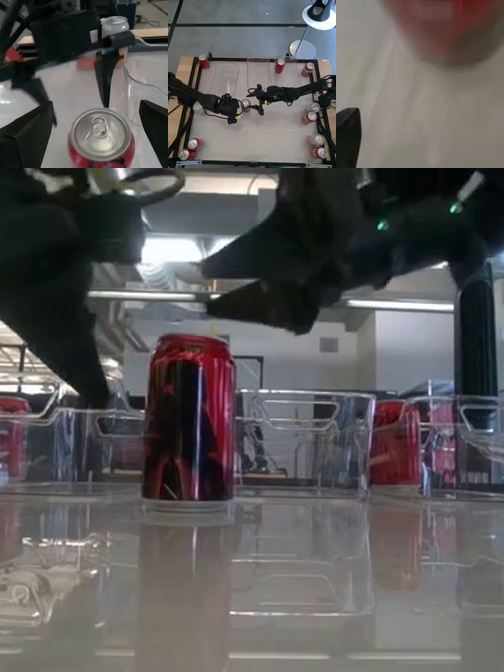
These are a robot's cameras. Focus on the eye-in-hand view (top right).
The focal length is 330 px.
Looking through the camera, the point at (477, 63) is about 184 mm away.
Of the two, the point at (472, 120) and the point at (344, 132), the farther is the point at (472, 120).
The distance from the camera to the point at (472, 125) is 179 mm.
The real-world distance between the point at (486, 125) and the point at (472, 120) is approximately 8 mm.
Straight-line distance, the point at (477, 63) to the point at (472, 125): 35 mm.
